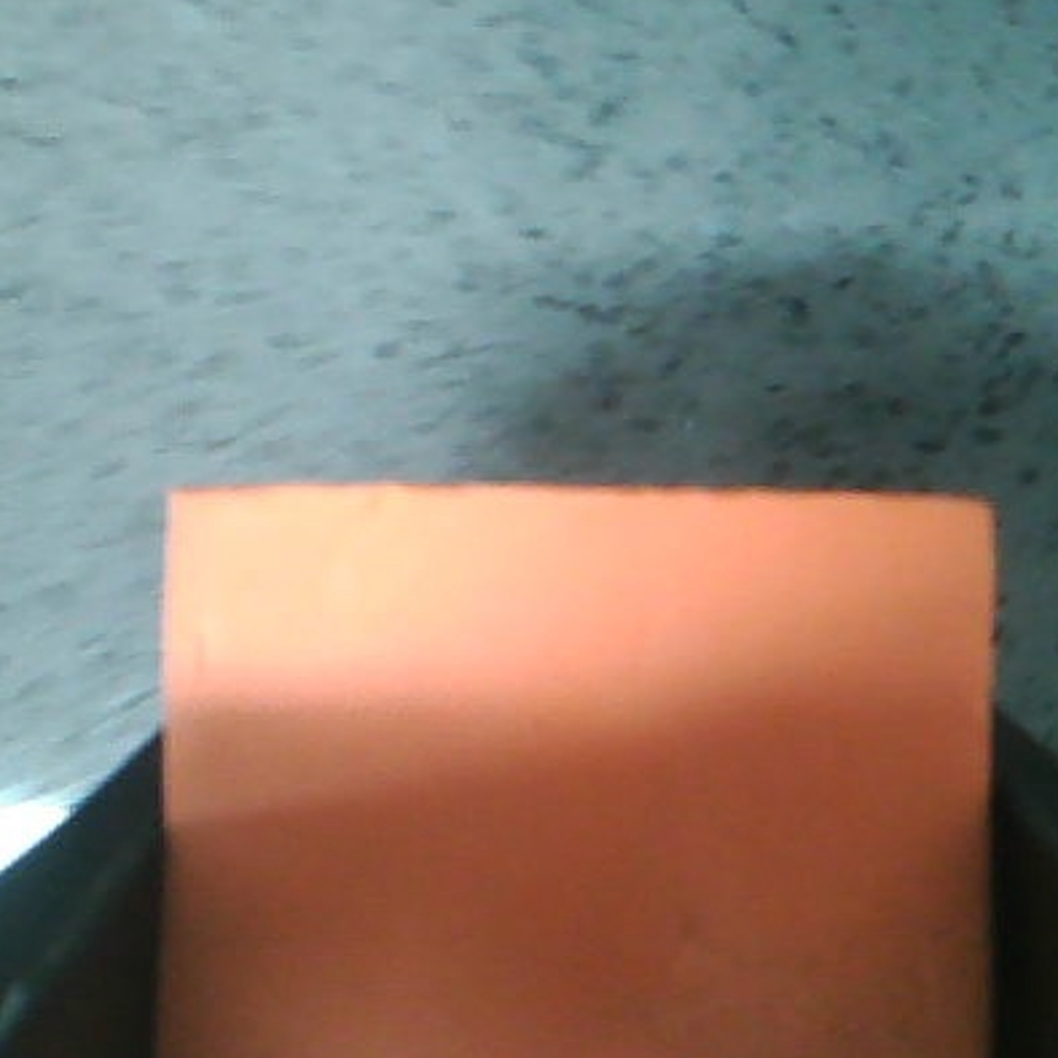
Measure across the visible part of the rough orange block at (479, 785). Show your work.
True size ≈ 5.4 cm
Edge pixels: (167, 785), (986, 785)
Apparent size = 986 - 167 = 819 px
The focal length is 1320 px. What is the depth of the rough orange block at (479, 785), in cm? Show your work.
Distance = focal length · true size / apparent size = 1320 · 5.4 / 819 = 8.7 cm
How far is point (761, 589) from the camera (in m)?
0.090
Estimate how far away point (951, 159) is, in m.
0.189
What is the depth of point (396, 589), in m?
0.091
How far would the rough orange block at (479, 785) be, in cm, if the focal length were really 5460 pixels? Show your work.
Distance = focal length · true size / apparent size = 5460 · 5.4 / 819 = 36.0 cm
